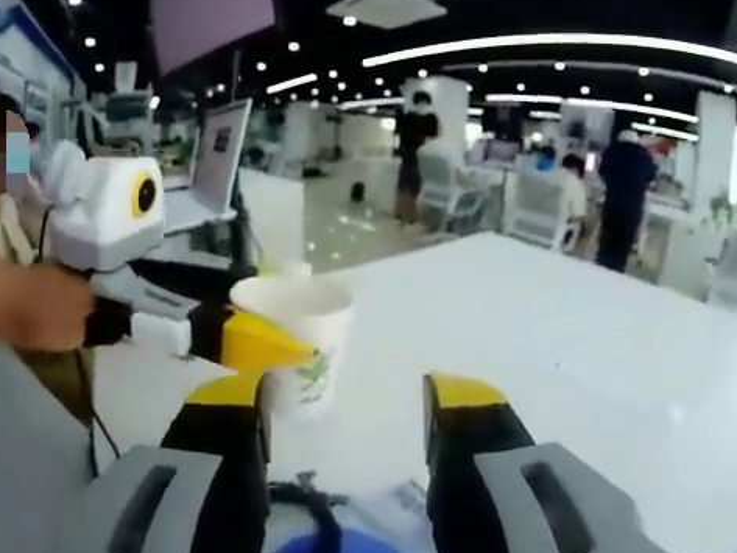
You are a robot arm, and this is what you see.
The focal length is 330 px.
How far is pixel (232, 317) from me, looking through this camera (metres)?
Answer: 0.165 m.
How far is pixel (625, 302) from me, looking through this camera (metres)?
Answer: 0.628 m.
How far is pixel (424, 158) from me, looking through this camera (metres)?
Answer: 2.974 m.
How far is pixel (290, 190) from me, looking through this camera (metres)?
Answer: 2.046 m.
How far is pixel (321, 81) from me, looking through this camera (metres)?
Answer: 4.494 m.
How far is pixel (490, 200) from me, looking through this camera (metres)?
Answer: 3.503 m.
